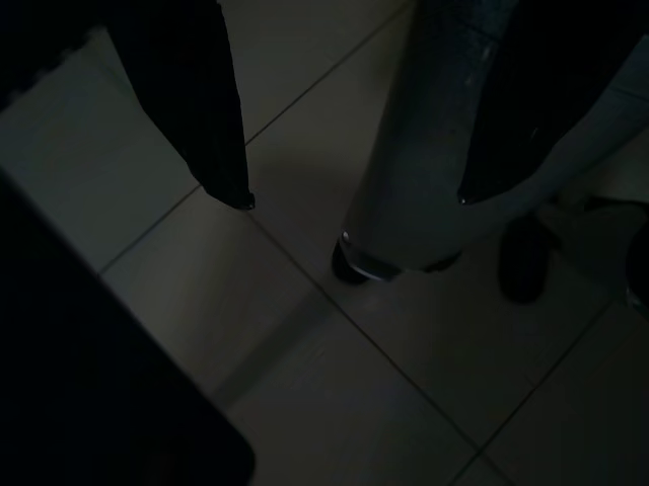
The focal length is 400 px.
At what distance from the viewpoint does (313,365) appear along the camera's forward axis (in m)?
0.591

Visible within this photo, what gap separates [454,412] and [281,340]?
26.9cm

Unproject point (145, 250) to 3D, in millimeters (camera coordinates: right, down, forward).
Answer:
(-281, 1, 630)

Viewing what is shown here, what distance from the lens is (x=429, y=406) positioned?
57.5 centimetres

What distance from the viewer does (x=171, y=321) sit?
60.7cm

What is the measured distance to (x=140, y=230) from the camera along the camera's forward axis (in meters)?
0.638

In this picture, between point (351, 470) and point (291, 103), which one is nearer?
point (351, 470)

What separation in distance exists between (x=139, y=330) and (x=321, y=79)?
49.7cm

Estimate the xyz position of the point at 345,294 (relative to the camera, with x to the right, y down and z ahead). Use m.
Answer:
(0.032, 0.066, 0.607)

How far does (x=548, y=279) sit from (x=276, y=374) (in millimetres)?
428

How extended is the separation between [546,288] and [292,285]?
38.0 cm

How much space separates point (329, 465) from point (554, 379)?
1.124ft

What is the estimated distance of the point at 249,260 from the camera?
24.56 inches

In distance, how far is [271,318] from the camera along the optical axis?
1.989 feet

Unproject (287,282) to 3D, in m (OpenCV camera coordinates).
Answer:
(-0.056, 0.050, 0.616)

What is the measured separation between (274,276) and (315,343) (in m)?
0.119

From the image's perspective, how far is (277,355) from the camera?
1.950 ft

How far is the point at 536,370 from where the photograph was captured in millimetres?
572

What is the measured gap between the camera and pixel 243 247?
2.062 ft
